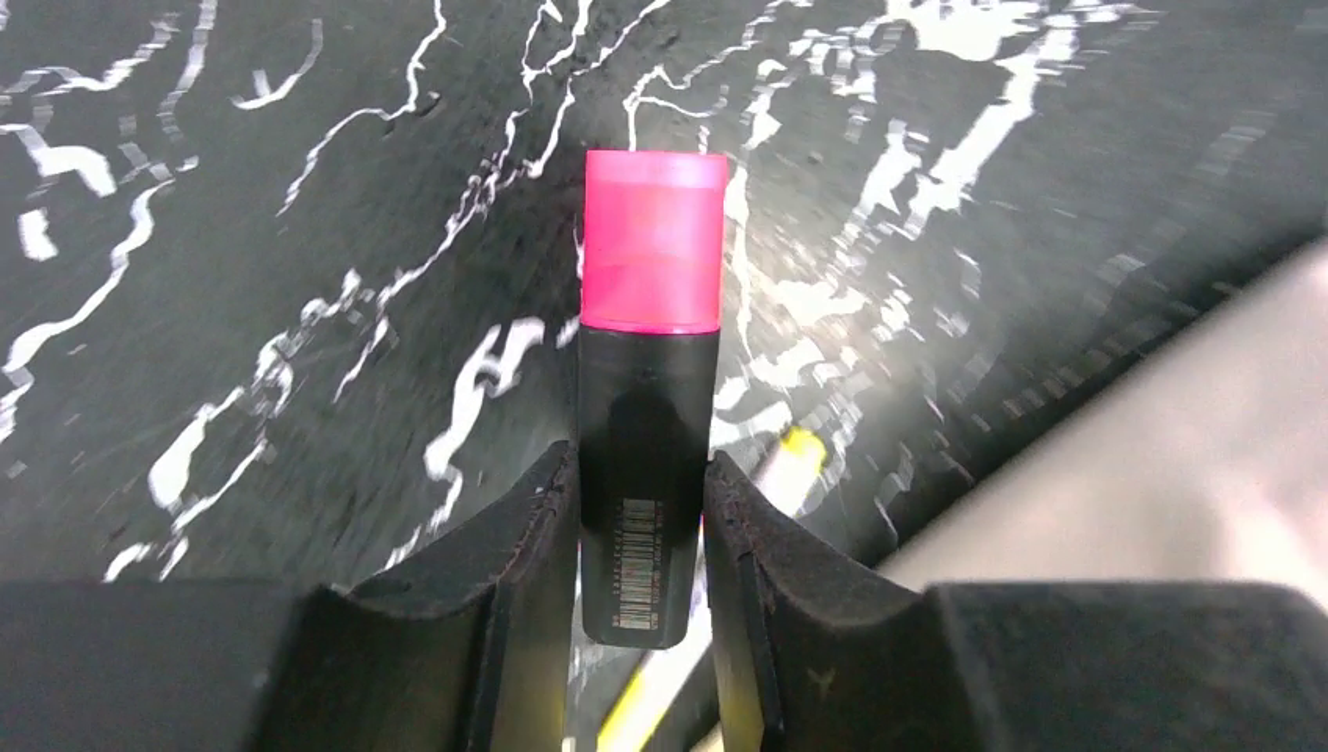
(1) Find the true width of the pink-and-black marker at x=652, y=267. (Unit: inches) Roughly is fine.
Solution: About 1 in.
